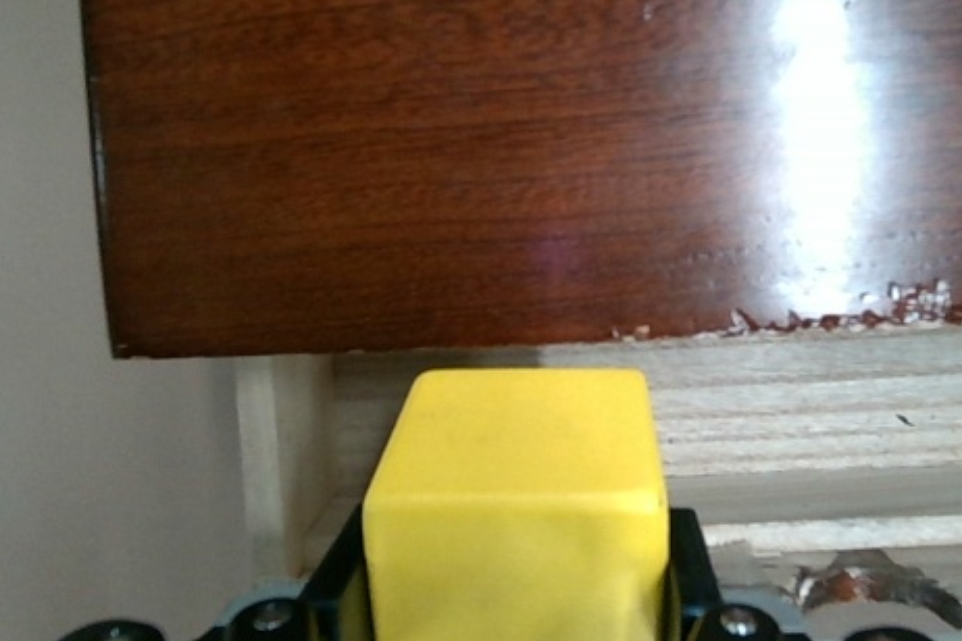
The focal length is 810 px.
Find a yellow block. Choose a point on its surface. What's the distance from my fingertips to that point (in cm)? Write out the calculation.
Where the fingertips would meet: pixel (530, 552), depth ~ 16.4 cm
Yellow block: pixel (517, 500), depth ~ 13.1 cm
Forward = object depth - fingertip depth = 13.1 - 16.4 = -3.3 cm
Right of the fingertips ~ 0.0 cm
Down from the fingertips ~ -2.1 cm
Total distance = sqrt(forward**2 + right**2 + down**2) = sqrt((-3.3)**2 + 0.0**2 + (-2.1)**2) = 3.9 cm
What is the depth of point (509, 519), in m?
0.130
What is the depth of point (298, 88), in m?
0.166
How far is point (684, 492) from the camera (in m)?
0.246
